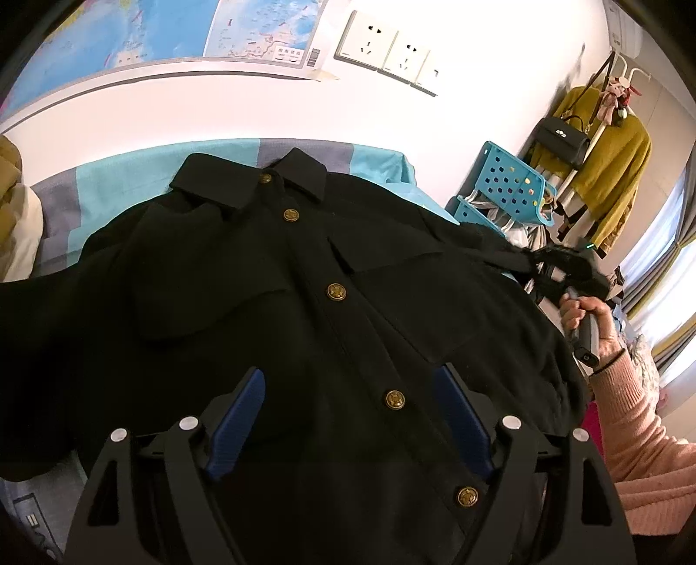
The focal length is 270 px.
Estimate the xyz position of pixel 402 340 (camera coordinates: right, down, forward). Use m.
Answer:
(0.041, 0.032, 0.198)

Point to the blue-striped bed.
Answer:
(130, 173)

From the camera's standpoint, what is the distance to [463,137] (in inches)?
21.42

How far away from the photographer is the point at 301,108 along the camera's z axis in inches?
11.95

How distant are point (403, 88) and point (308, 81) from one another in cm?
18.4

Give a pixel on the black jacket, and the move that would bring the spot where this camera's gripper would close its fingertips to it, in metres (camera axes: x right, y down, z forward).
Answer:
(304,283), offset (-0.033, -0.046, 0.067)

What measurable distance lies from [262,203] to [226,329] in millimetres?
129

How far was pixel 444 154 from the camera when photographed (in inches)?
22.12

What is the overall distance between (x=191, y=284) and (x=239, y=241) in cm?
5.6

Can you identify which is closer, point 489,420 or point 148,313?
point 489,420

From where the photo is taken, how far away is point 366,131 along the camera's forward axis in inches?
15.59

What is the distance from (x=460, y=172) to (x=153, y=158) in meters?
0.743

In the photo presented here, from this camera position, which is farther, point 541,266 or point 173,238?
point 541,266

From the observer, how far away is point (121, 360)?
0.115 meters

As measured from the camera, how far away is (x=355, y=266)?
0.226 metres

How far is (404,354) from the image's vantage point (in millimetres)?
192

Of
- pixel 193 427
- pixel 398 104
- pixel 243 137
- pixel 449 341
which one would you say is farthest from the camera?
pixel 398 104

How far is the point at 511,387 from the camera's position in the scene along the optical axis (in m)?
0.198

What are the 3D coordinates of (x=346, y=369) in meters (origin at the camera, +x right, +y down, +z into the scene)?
(-0.002, 0.046, 0.169)
